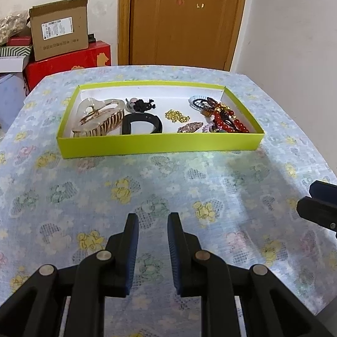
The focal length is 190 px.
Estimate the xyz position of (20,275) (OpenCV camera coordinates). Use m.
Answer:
(-0.134, 0.100, 0.114)

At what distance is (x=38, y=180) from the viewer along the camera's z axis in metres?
0.19

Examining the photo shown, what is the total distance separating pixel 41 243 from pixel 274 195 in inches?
10.60

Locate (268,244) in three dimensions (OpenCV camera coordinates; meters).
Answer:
(0.110, 0.081, 0.173)

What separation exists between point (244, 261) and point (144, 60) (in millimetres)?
1101

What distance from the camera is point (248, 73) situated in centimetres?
131.1

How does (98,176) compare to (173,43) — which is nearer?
(98,176)

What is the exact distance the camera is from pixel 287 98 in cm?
109.9

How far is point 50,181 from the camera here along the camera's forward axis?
189 mm

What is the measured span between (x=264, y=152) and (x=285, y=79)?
1194 mm

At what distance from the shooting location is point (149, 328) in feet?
0.36

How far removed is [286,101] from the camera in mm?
1115

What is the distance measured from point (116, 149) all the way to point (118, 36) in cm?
91.6

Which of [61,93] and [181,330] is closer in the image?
[181,330]

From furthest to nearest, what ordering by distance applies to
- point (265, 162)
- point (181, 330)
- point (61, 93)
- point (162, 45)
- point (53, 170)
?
point (162, 45) > point (61, 93) > point (265, 162) > point (53, 170) > point (181, 330)

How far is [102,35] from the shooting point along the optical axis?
30.06 inches

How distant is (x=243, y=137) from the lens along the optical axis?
0.24m

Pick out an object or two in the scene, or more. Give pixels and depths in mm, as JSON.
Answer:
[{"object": "lime-green tray", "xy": [158, 144], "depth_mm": 227}, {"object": "sparkly barrette", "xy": [190, 127], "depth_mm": 276}, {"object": "cardboard box", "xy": [59, 31], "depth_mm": 527}, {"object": "wooden door", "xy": [185, 9], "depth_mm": 824}, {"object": "small black clip", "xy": [141, 104], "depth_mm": 282}, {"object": "red carton", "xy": [68, 64], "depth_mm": 646}]
